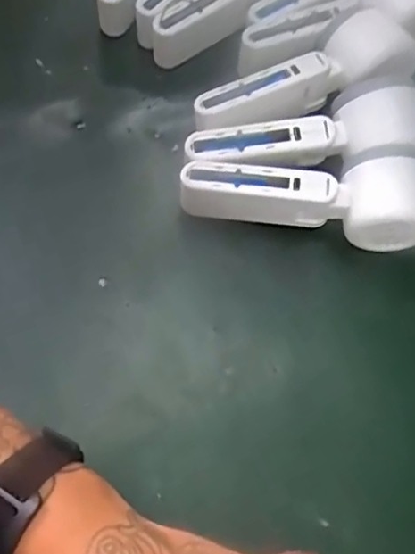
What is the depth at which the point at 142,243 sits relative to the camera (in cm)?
40.8

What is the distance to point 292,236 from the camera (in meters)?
0.420

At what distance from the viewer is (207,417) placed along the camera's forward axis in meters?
0.371

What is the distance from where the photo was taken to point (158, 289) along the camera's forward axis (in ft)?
1.309

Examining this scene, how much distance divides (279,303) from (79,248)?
0.141 m

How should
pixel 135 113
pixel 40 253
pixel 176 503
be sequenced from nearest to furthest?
pixel 176 503, pixel 40 253, pixel 135 113

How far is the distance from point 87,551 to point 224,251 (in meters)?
0.221

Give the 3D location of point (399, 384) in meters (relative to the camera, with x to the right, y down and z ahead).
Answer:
(0.123, 0.070, 0.390)

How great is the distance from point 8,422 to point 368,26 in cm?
35.7

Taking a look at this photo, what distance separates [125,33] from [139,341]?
25.4cm

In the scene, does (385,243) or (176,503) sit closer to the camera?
(176,503)

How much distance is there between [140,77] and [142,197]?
4.27 inches

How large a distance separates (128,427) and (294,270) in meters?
0.153

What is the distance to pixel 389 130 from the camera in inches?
15.63

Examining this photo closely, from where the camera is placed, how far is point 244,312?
0.399 metres

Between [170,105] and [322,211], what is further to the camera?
[170,105]

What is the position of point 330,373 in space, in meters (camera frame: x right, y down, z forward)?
(0.079, 0.062, 0.387)

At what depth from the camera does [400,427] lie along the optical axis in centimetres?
38.0

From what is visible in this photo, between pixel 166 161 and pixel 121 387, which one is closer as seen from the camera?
pixel 121 387

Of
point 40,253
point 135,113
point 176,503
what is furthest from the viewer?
point 135,113

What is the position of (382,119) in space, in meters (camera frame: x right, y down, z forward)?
(0.114, -0.103, 0.398)

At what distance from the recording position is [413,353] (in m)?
0.398

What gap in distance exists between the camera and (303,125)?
40.3 cm
